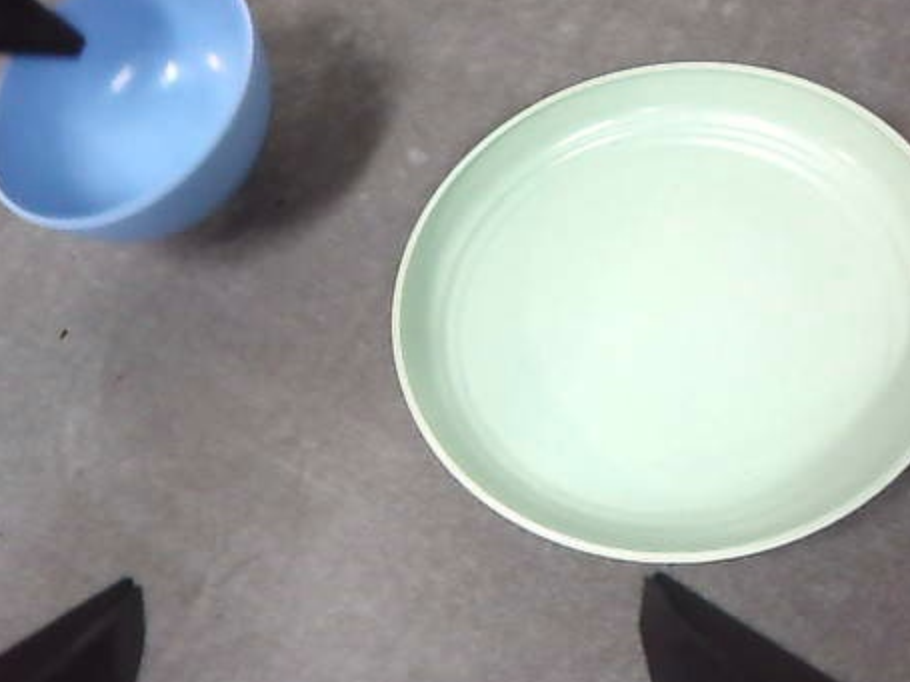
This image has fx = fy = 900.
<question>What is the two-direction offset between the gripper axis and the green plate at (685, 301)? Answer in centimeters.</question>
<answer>11.2 cm to the right, 2.1 cm down</answer>
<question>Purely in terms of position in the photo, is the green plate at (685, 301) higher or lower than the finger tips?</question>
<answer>Higher</answer>
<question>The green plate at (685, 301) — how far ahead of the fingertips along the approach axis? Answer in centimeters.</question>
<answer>About 23.0 cm</answer>
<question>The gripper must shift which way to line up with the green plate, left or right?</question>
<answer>Right</answer>
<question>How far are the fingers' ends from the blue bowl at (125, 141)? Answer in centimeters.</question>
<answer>About 37.6 cm</answer>
